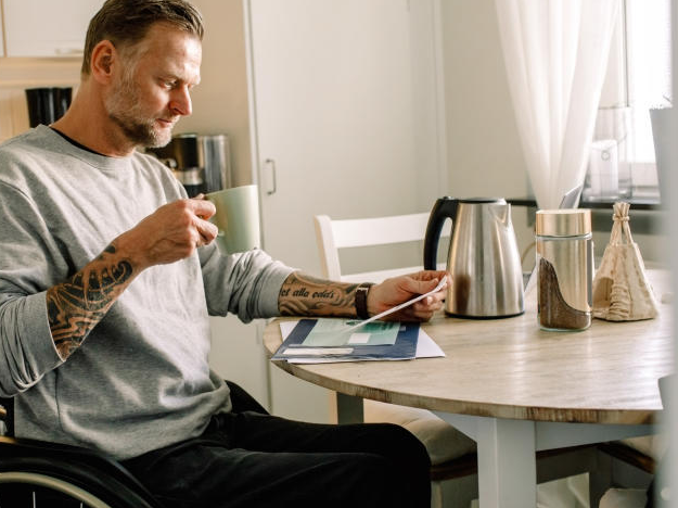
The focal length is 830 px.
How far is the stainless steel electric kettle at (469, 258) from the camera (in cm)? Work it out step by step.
Edges: (474, 199), (474, 319)
Real span: about 20.8 cm
Span in the image = 319 - 199 = 120 px
Distance from the camera = focal length * real span / span in the image = 830 * 20.8 / 120 = 143.9 cm
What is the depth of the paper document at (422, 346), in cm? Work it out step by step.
Edges: (280, 335), (438, 344)
Real span: about 24.2 cm
Span in the image = sqrt((438 - 280)^2 + (344 - 335)^2) = 158 px
Distance from the camera = focal length * real span / span in the image = 830 * 24.2 / 158 = 127.1 cm
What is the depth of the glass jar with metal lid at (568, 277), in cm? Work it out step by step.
Edges: (563, 209), (566, 331)
Real span: about 19.5 cm
Span in the image = sqrt((566 - 563)^2 + (331 - 209)^2) = 122 px
Distance from the camera = focal length * real span / span in the image = 830 * 19.5 / 122 = 132.7 cm
